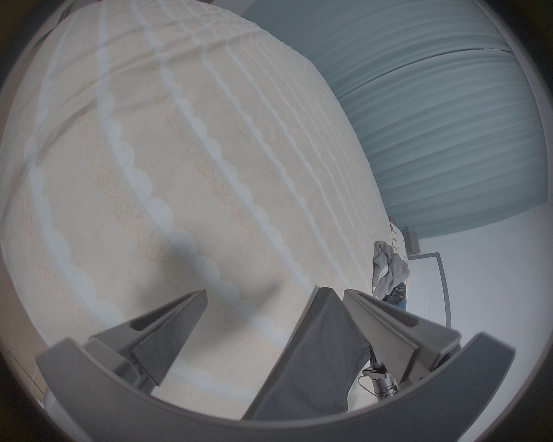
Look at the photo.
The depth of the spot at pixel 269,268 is 6.1 inches.
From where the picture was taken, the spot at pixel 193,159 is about 4.7 inches away.
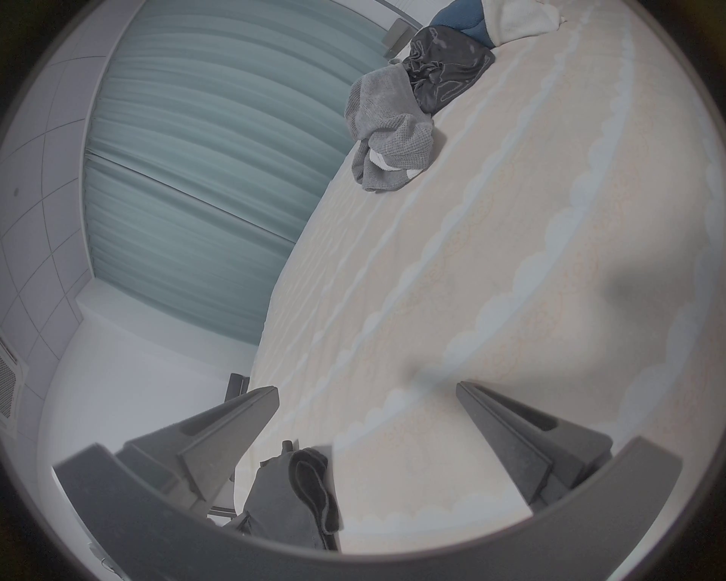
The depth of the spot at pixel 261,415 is 2.9 inches.
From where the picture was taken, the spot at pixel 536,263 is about 3.1 inches away.
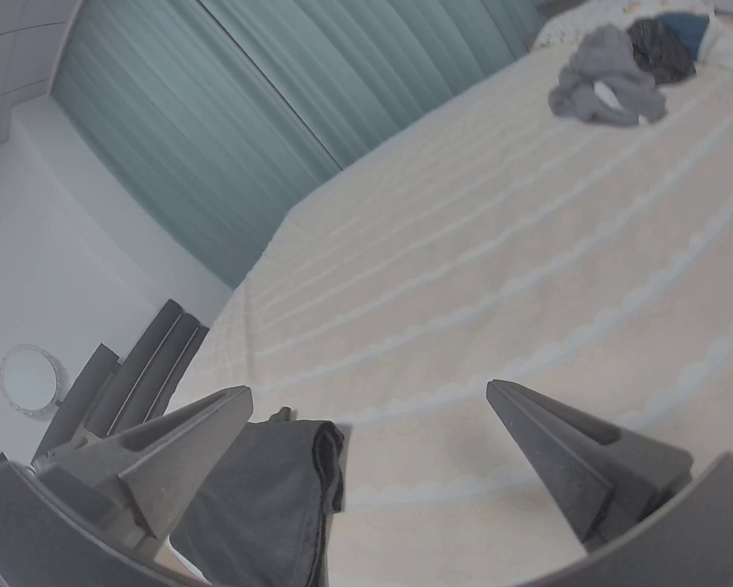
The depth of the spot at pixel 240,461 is 10.7 inches.
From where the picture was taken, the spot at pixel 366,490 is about 7.7 inches away.
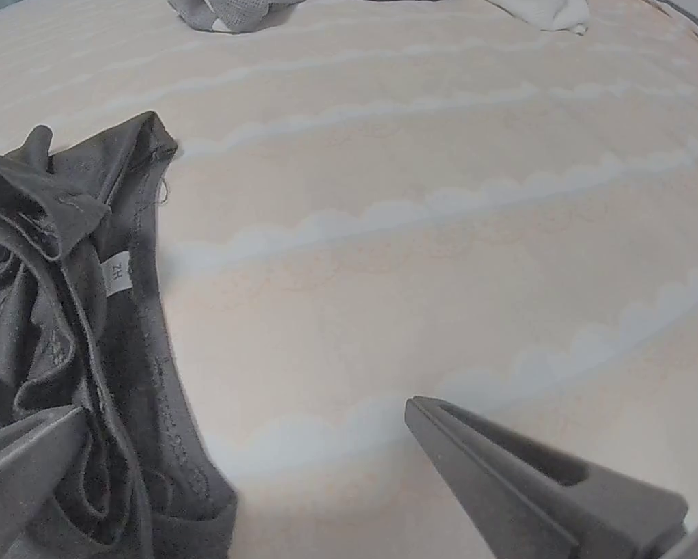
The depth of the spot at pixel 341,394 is 4.3 inches.
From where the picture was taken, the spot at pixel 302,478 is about 3.7 inches away.
